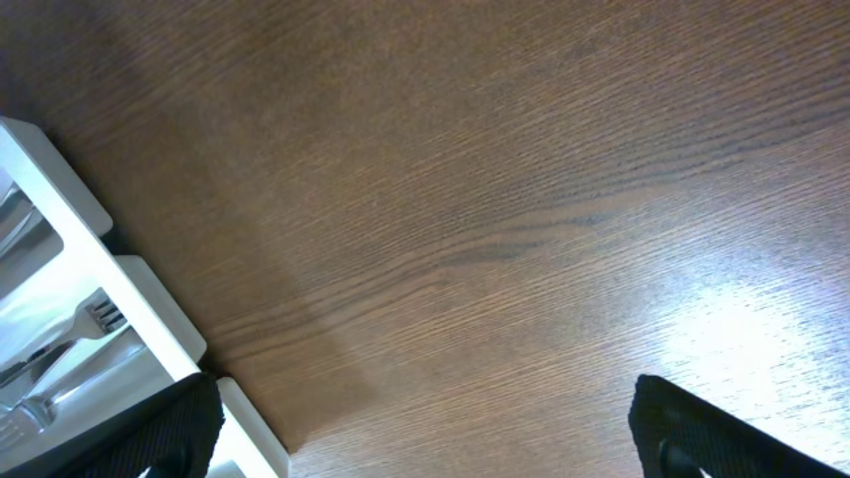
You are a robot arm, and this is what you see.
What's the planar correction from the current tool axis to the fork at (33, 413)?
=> left 29.9 cm, down 18.9 cm
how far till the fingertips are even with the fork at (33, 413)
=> 16.9 cm
